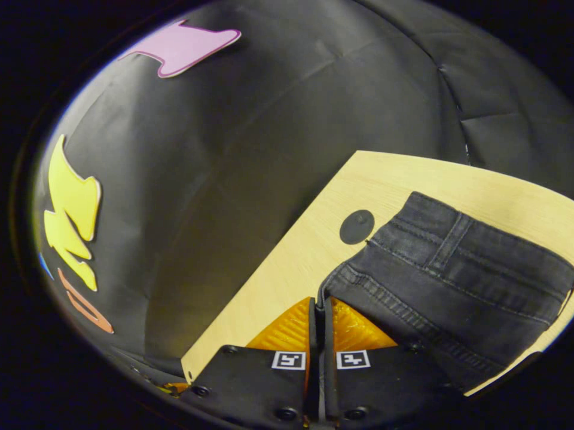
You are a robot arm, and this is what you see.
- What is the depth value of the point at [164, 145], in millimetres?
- 232 mm.
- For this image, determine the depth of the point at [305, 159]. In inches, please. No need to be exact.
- 14 in.
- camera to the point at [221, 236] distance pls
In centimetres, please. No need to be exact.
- 34 cm.
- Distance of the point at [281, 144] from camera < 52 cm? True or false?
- True.
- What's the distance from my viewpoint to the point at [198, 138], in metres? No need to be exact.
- 0.25 m.
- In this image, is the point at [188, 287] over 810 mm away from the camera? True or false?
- False.
